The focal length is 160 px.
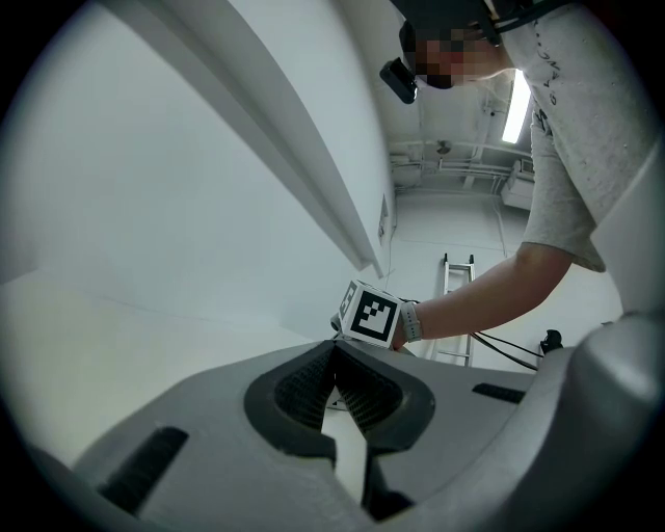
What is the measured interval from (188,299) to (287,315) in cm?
44.7

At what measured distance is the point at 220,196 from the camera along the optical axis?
1.237ft

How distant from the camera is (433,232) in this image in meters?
2.176

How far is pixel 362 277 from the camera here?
1674mm

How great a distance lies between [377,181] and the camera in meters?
1.348

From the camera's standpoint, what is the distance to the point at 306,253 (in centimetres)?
79.5

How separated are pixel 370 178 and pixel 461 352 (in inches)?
89.29

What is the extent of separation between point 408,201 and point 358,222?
6.689 feet

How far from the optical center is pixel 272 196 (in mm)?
548

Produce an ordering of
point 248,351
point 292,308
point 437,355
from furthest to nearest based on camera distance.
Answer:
point 437,355, point 292,308, point 248,351

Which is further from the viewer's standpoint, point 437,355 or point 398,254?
point 398,254

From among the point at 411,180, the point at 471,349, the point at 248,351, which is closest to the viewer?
the point at 248,351

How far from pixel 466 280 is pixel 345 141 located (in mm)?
2248

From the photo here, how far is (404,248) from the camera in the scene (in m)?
2.277

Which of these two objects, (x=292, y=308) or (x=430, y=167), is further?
(x=430, y=167)

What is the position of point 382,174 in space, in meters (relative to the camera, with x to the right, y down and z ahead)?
(0.542, -1.004, 1.548)

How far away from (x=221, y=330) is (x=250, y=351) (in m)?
0.131

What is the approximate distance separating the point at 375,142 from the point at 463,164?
5.360ft

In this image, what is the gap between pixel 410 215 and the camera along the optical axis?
2.403 m

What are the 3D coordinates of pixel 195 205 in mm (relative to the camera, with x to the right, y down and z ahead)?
(-362, -157, 319)

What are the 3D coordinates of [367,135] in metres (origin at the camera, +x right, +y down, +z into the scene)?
(0.255, -0.982, 0.978)

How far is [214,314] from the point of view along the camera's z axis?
0.401 m

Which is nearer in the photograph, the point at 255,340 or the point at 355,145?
the point at 255,340
